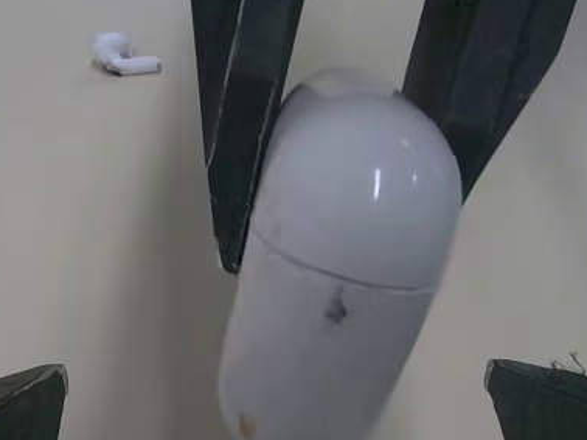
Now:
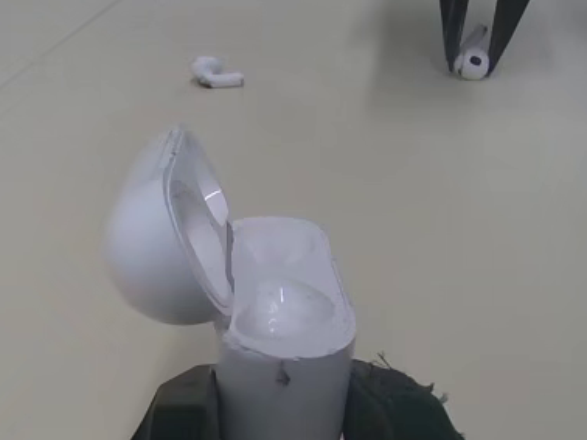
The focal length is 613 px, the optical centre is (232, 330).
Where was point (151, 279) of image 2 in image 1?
moved
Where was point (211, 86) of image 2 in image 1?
[121, 73]
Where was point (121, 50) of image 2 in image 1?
out of view
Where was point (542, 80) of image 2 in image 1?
hidden
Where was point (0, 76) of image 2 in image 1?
out of view
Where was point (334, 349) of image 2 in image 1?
moved
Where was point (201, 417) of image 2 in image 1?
on the gripper
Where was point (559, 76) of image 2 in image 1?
hidden
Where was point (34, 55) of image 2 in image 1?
out of view
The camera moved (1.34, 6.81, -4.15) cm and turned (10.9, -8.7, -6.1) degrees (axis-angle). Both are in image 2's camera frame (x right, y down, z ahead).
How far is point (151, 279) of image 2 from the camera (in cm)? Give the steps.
In image 1: it moved, so can't triangulate
Depth ≈ 8.8 cm
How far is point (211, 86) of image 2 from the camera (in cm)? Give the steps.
In image 1: (121, 73)
Lens distortion: small
With the camera's turn undone = (121, 73) rotated by (-10.9, 8.7, 6.1) degrees = (239, 199)
Parallax in y = 199 − 86 = 113 px
Pixels from centre = 199 − 330 = -131 px
Depth = (focal length × move down − pixels from centre × move ahead) / parallax = (613 × 6.81 − (-131) × (-4.15)) / 113 = (4174.53 − 543.65) / 113 = 3630.88 / 113 = 32.1 cm
